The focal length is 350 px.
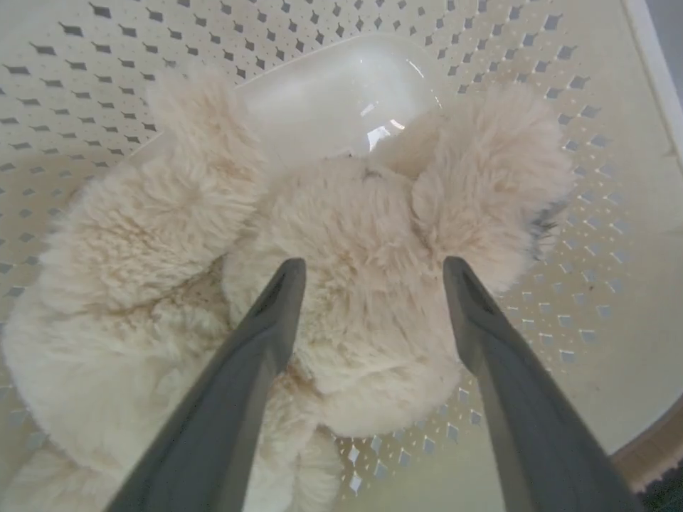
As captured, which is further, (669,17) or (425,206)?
(669,17)

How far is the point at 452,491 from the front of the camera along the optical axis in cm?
13.3

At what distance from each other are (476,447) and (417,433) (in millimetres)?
31

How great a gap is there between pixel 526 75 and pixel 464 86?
0.051m

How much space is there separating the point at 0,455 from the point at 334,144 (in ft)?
0.722

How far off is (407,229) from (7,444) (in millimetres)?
183

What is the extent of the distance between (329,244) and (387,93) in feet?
0.460

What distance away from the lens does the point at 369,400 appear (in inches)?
5.35

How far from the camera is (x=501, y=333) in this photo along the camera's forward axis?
0.074m

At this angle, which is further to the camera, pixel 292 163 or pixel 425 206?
pixel 292 163

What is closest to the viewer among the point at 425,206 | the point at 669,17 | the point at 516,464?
the point at 516,464

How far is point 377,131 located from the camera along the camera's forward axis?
0.231 meters

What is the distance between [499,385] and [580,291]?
0.129 metres

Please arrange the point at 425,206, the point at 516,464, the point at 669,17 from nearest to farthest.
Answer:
the point at 516,464, the point at 425,206, the point at 669,17

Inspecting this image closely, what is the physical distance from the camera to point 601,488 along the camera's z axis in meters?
0.046

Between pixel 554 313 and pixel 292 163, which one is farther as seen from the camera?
pixel 292 163

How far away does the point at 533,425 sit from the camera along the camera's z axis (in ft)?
0.183

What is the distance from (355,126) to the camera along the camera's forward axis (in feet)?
0.759

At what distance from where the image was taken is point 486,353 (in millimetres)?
71

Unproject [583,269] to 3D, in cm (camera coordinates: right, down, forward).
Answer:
(12.0, 0.7, 16.1)

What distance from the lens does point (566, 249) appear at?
173 millimetres

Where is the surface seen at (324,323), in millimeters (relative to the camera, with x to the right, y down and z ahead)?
(-6, 25, 133)

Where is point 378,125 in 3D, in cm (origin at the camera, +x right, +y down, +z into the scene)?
(2.4, -8.7, 23.0)
